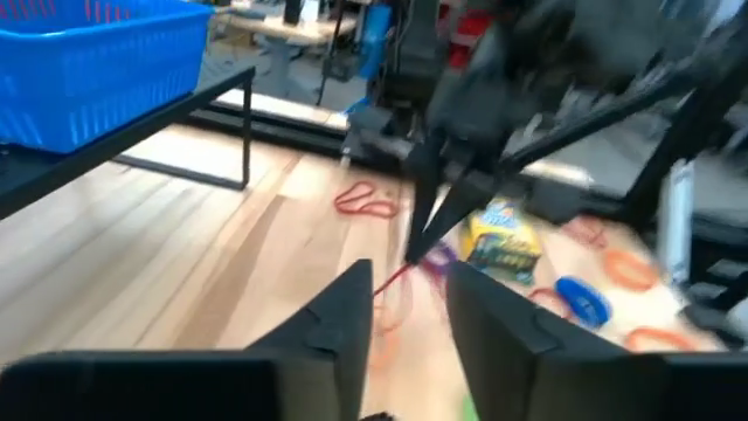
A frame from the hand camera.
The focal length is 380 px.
1. For a narrow frame that holds only half the photo, left or right, which half should go in so the part of the black rack at (37, 171) is included?
A) left B) right
A) left
2. To slide the blue basket at (102, 56) away from the centre of the photo, which side of it should I push, right or left?
A) right B) left
A) right
3. Would cropping away the left half of this picture keep the part of the black rack at (37, 171) in view?
A) no B) yes
A) no
